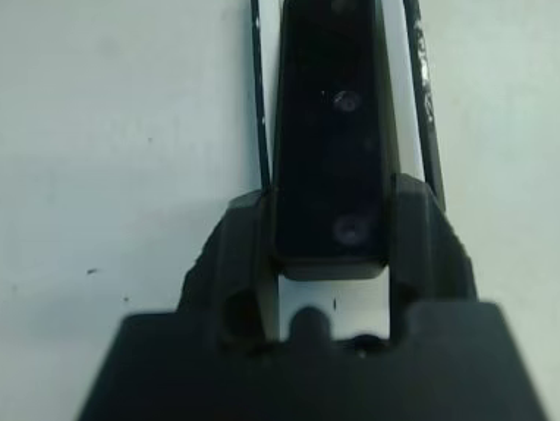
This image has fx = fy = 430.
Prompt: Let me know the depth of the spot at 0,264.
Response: The spot at 0,264 appears at a camera distance of 148 millimeters.

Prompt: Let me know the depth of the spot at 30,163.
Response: The spot at 30,163 appears at a camera distance of 154 millimeters.

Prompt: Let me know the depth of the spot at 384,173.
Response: The spot at 384,173 appears at a camera distance of 104 millimeters.

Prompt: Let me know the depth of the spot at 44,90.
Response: The spot at 44,90 appears at a camera distance of 158 millimeters.

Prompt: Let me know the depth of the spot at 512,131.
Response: The spot at 512,131 appears at a camera distance of 140 millimeters.

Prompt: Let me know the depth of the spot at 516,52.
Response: The spot at 516,52 appears at a camera distance of 146 millimeters.

